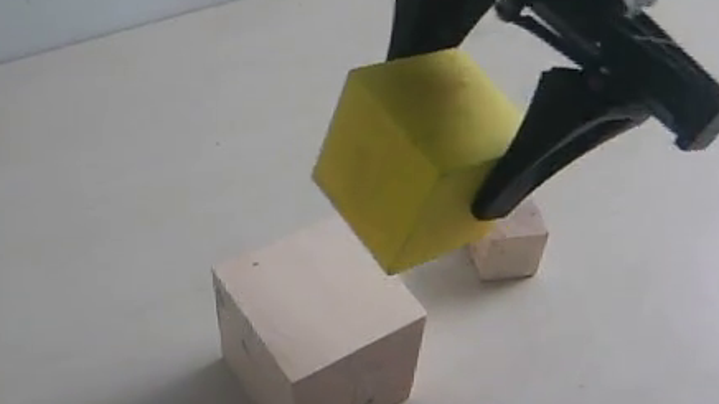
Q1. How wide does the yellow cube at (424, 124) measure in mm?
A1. about 75 millimetres

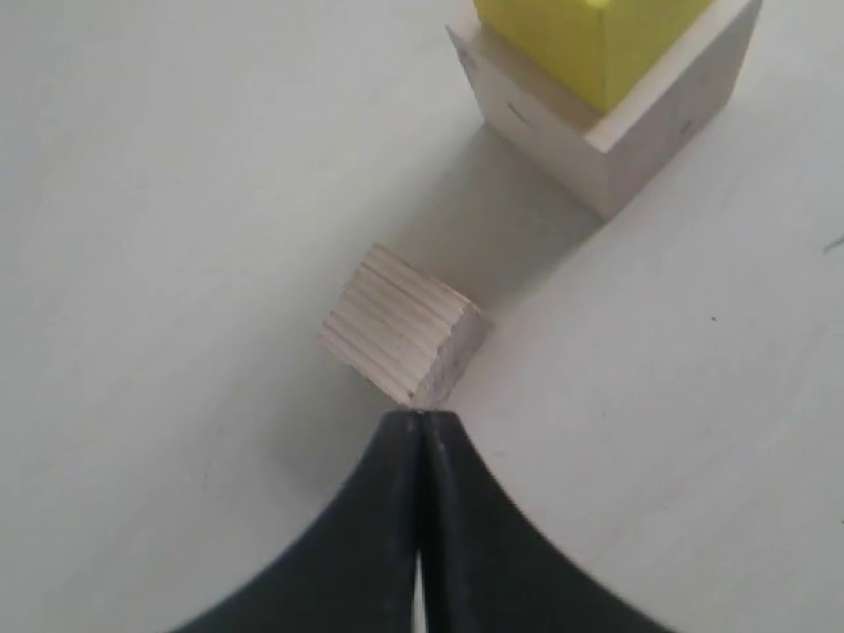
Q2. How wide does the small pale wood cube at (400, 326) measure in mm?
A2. about 65 millimetres

